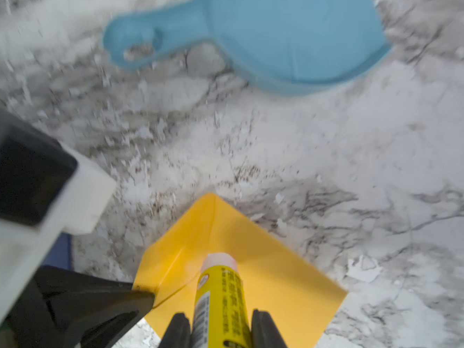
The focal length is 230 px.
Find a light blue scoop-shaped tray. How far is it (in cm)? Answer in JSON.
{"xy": [298, 38], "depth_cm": 18.6}
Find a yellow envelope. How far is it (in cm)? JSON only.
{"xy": [286, 288], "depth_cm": 14.9}
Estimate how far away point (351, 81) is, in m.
0.184
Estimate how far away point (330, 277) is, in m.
0.183
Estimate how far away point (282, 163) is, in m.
0.187
